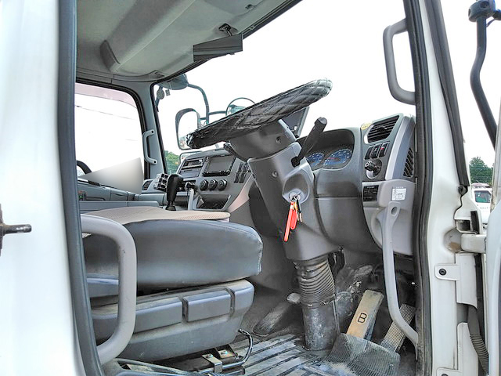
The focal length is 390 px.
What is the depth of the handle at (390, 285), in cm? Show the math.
Endpoints: (395, 201), (416, 351)
Actual span: about 40.1 cm
Span in pixels = sqrt((416 - 395)^2 + (351 - 201)^2) = 151 px
Depth = focal length * actual span / span in pixels = 390 * 40.1 / 151 = 103.6 cm
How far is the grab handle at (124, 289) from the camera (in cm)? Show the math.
Endpoints: (92, 215), (111, 361)
Actual span: about 22.8 cm
Span in pixels = sqrt((111 - 92)^2 + (361 - 215)^2) = 147 px
Depth = focal length * actual span / span in pixels = 390 * 22.8 / 147 = 60.5 cm
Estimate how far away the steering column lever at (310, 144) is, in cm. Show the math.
Endpoints: (324, 117), (294, 167)
Actual span: about 16.2 cm
Span in pixels = sqrt((324 - 294)^2 + (167 - 117)^2) = 58 px
Depth = focal length * actual span / span in pixels = 390 * 16.2 / 58 = 108.9 cm
